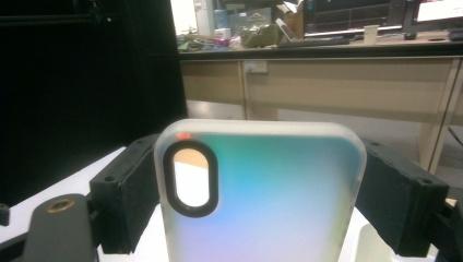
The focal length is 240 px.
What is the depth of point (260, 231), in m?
0.080
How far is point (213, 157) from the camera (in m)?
0.070
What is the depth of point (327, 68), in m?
1.424
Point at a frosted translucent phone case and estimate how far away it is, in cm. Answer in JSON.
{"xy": [289, 166], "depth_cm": 7.1}
